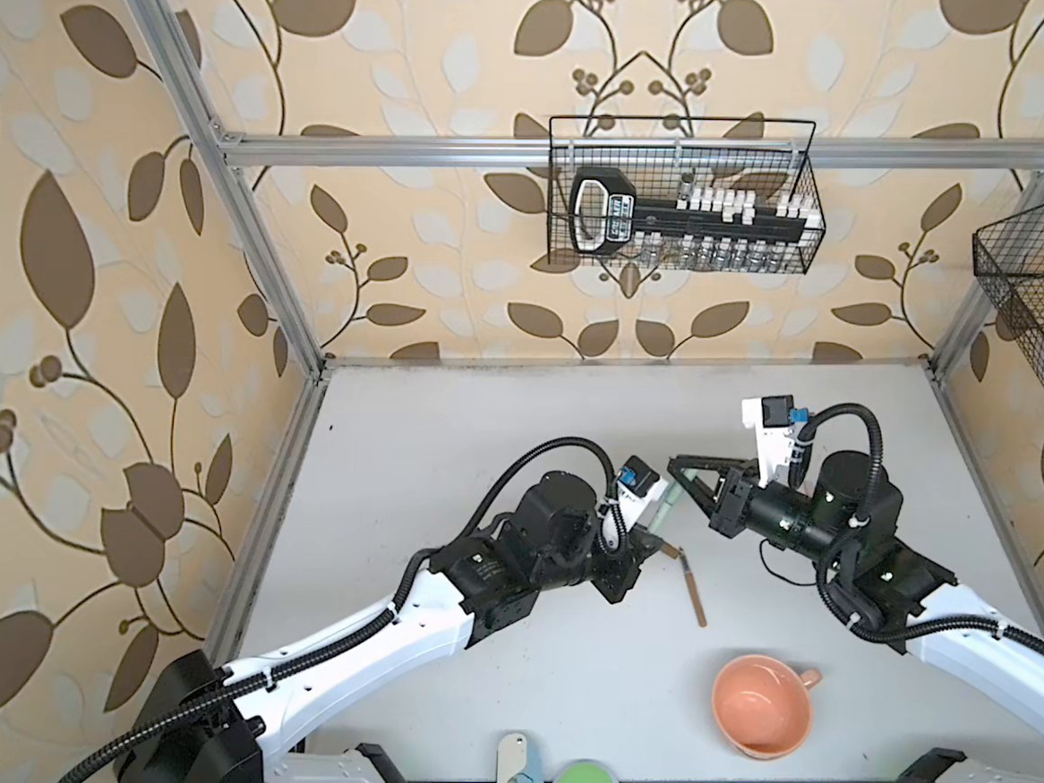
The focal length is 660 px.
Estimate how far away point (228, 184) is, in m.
0.96
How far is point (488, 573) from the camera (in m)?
0.57
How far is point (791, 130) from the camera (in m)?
0.91
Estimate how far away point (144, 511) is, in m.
0.81
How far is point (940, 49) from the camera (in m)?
0.84
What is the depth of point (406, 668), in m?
0.52
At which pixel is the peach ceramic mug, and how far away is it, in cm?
(765, 703), 83.2 cm
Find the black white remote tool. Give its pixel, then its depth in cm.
(605, 212), 84.4 cm
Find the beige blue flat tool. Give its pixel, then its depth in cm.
(520, 778), 75.7 cm
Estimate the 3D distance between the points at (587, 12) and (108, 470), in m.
0.79
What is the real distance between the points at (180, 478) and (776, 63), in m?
0.96
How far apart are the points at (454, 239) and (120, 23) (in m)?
0.47
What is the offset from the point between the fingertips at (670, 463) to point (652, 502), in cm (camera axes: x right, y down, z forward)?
-2.5, 3.8, -5.3
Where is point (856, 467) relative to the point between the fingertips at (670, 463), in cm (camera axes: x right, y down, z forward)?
14.8, -0.3, -14.3
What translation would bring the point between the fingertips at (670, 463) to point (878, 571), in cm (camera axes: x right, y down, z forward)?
17.4, 9.2, -13.0
